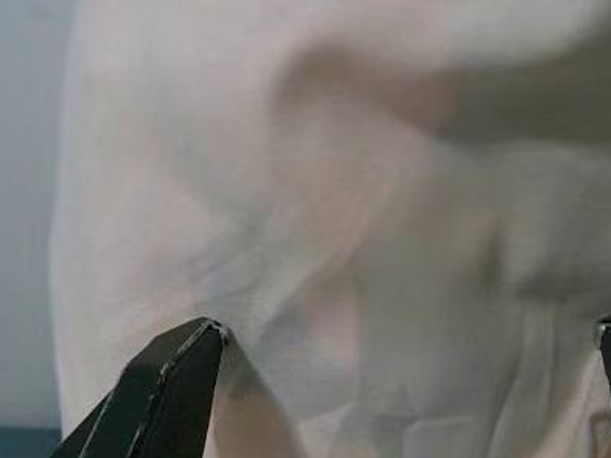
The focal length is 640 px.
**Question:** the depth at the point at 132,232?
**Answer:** ~0.118 metres

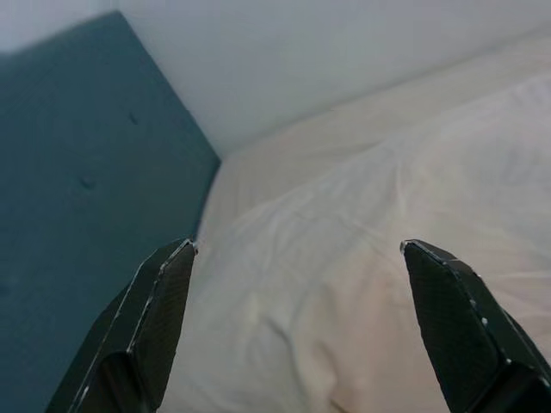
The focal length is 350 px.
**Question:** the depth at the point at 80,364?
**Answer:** ~0.064 metres

